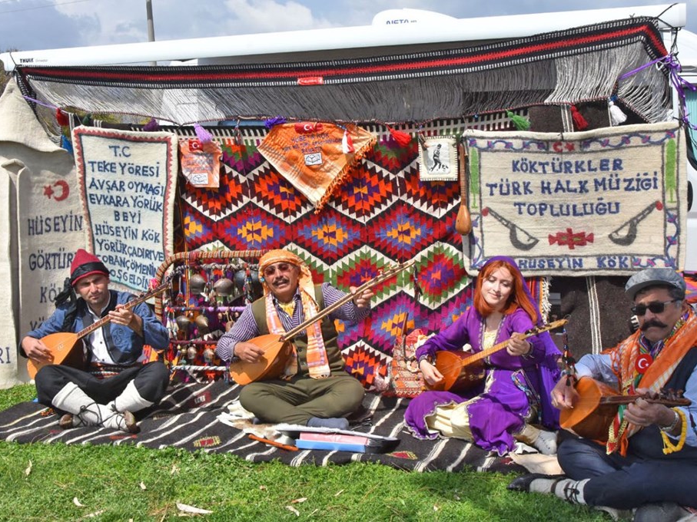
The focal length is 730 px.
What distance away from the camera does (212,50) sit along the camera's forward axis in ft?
19.9

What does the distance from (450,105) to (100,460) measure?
2.93 meters

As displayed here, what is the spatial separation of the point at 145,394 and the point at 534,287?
8.18ft

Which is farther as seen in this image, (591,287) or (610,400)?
(591,287)

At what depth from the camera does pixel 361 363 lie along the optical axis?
499 cm

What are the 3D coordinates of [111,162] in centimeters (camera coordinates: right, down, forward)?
(-175, -73, 548)

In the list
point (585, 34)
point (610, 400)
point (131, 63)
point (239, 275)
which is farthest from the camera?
point (131, 63)

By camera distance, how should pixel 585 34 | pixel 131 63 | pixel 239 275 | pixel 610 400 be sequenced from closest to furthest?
pixel 610 400, pixel 585 34, pixel 239 275, pixel 131 63

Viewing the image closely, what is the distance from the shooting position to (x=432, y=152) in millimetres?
4624

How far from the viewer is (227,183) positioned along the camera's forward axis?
5.25 m

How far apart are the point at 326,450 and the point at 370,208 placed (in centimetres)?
172

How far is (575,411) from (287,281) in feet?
6.59

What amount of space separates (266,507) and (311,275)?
6.16ft

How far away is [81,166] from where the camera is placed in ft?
18.2

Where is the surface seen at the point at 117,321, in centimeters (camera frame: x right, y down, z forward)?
(-138, 36, 444)

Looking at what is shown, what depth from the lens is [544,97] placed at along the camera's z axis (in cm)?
443

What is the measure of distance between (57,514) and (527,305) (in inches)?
98.8

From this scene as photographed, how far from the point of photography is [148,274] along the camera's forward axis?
215 inches

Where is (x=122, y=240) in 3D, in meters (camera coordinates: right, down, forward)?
(-1.68, -0.15, 5.54)

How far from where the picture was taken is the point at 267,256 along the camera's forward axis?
178 inches

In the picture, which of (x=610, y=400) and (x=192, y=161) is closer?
(x=610, y=400)

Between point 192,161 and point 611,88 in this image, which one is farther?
point 192,161

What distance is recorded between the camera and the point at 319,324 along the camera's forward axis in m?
4.46
